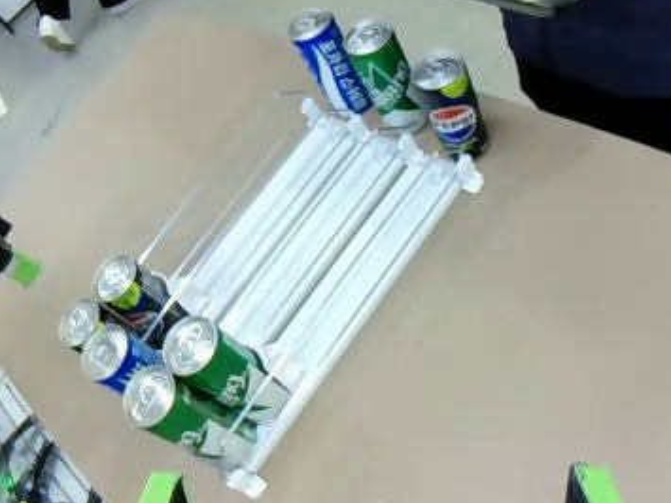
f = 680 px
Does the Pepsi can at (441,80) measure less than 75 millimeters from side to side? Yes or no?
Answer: Yes
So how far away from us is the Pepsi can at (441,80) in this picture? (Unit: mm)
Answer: Roughly 610 millimeters
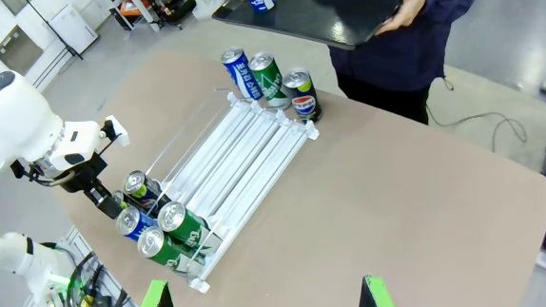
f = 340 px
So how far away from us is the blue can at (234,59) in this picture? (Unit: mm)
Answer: Roughly 681 millimeters
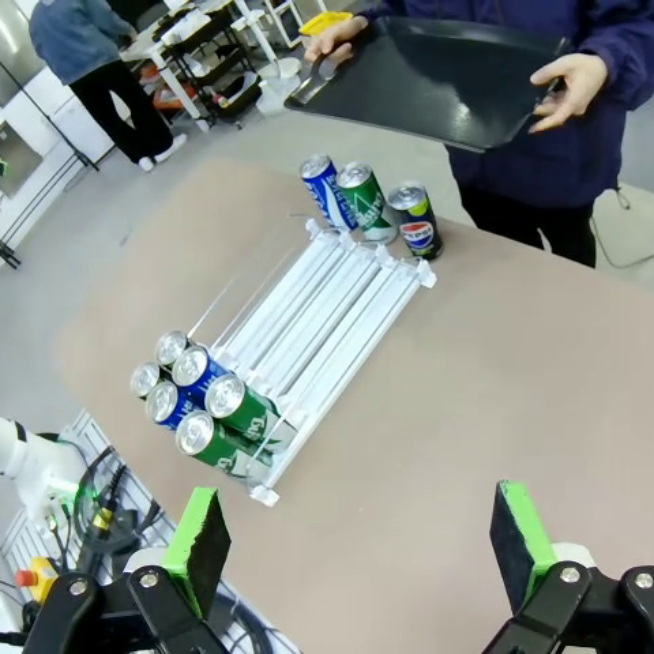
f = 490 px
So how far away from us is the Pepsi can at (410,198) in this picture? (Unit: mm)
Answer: Roughly 614 millimeters
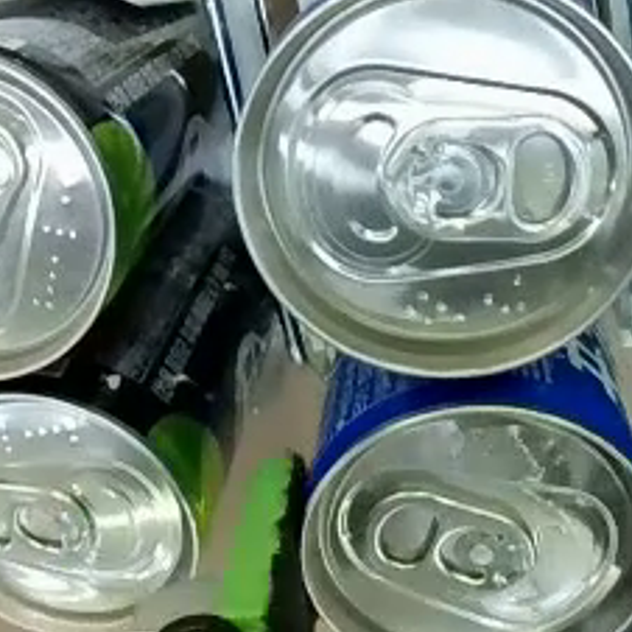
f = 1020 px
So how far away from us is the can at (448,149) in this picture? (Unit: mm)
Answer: Roughly 117 millimeters
